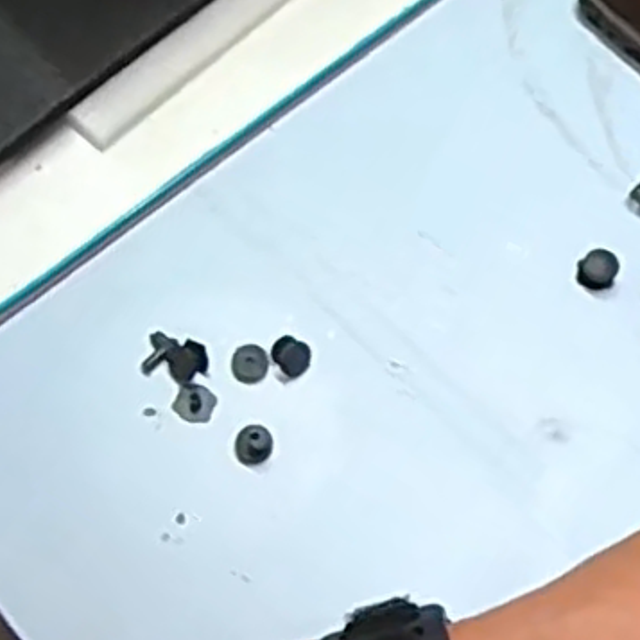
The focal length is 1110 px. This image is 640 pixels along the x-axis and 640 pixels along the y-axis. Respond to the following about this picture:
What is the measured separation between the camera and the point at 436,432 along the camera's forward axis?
38.8cm

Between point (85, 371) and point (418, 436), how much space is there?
11.8cm

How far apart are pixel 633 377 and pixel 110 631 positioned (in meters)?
0.198

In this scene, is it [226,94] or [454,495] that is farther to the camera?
[226,94]

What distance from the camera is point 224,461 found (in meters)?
0.376

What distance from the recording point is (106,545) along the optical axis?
360mm

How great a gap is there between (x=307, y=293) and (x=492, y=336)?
6.9 centimetres

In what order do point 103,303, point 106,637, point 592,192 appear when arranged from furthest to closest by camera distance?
point 592,192 > point 103,303 > point 106,637

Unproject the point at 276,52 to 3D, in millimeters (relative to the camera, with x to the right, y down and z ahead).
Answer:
(-21, -131, 551)

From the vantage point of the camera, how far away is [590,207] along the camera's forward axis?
1.393ft

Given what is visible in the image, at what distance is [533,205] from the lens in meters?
0.426

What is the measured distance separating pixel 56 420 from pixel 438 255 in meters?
0.151

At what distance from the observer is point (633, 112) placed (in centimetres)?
44.6

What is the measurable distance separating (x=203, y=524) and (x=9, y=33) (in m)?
0.354

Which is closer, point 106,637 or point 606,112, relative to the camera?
point 106,637

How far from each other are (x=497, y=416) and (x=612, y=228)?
0.088m

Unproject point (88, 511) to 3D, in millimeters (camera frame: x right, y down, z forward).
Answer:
(-77, 63, 365)

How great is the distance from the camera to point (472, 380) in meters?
0.396

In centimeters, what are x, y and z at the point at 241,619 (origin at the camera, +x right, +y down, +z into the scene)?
(-2.5, 9.6, 35.5)

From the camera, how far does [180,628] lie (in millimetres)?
352

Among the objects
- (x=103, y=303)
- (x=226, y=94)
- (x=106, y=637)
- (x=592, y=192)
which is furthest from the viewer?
(x=226, y=94)

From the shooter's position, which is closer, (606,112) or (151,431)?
(151,431)

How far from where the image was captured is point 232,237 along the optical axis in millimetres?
408
